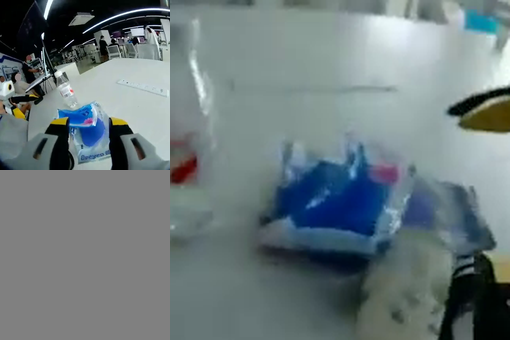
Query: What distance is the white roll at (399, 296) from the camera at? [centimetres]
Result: 19.6cm
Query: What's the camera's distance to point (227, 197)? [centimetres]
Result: 31.1cm
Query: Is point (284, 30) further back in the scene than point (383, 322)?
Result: yes
